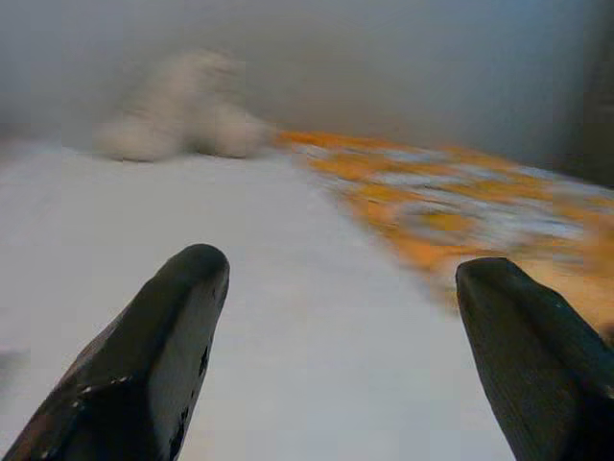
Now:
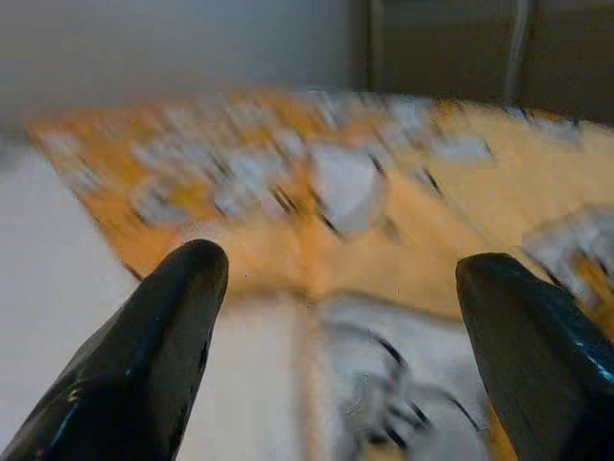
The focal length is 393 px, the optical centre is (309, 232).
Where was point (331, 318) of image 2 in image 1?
out of view
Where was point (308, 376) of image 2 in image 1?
out of view
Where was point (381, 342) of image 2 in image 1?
out of view
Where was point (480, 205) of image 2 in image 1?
out of view
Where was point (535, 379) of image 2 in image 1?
on the gripper
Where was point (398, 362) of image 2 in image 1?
out of view
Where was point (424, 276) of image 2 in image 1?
out of view
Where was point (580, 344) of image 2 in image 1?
on the gripper
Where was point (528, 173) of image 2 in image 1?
out of view
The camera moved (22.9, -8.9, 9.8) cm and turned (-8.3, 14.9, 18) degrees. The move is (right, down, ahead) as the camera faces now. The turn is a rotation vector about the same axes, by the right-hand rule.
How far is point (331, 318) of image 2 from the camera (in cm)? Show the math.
Same point in image 1: out of view, so can't triangulate
Depth by eye ≈ 32.0 cm
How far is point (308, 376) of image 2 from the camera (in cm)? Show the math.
Same point in image 1: out of view, so can't triangulate
Depth by eye ≈ 30.4 cm
